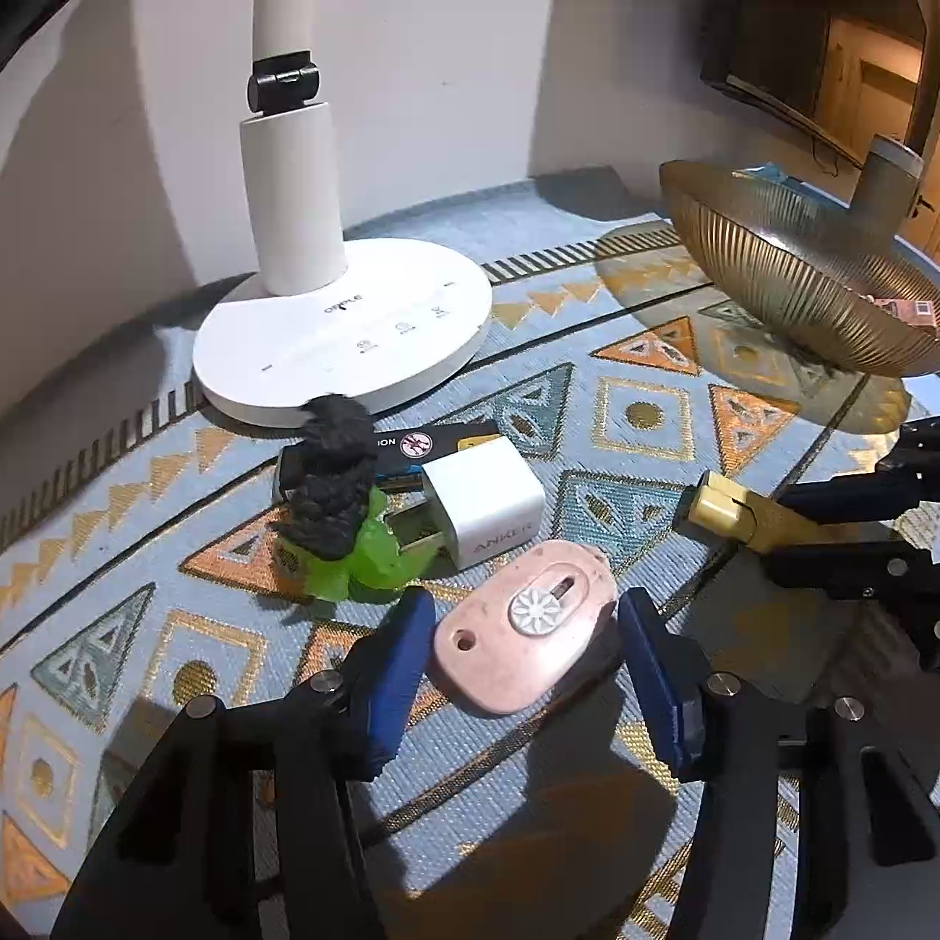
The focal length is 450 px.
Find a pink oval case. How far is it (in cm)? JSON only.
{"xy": [505, 644], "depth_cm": 11.1}
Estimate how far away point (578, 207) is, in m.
0.333
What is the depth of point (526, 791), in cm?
9.7
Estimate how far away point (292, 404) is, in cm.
15.0
